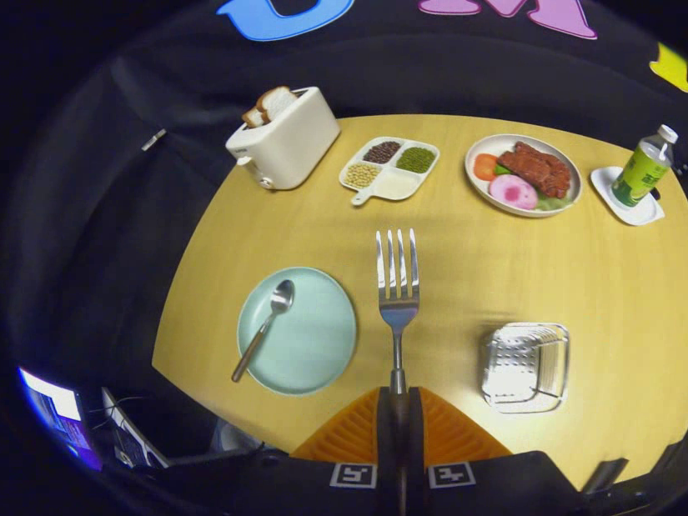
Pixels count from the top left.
Checking: how far is the spot at x=320, y=95 from my camera right now?
a. 18.6 inches
b. 39.0 inches
c. 81.9 inches
-> a
what depth is the spot at x=525, y=132 at
a. 25.2 inches
b. 16.8 inches
c. 11.2 inches
d. 7.5 inches
-> b
Tell me how far it is between the spot at x=320, y=95 and the spot at x=615, y=367.
a. 15.7 inches
b. 8.5 inches
c. 28.8 inches
d. 4.6 inches
-> c
Is it the case that the spot at x=238, y=416 lies farther from the camera than the spot at x=615, y=367?
a. Yes
b. No
-> a
What depth would a depth sensor at the camera report for the spot at x=479, y=260?
a. 13.4 inches
b. 4.2 inches
c. 9.1 inches
d. 6.2 inches
-> a
dist the spot at x=610, y=157 to the spot at x=525, y=132?
a. 4.3 inches
b. 8.0 inches
-> b
Give the 3D distance separating the spot at x=494, y=375 and the spot at x=238, y=416.
a. 8.8 inches
b. 15.9 inches
-> b
Of the spot at x=610, y=157 and the spot at x=494, y=375, which is a longer way from the camera?
a. the spot at x=610, y=157
b. the spot at x=494, y=375
-> a
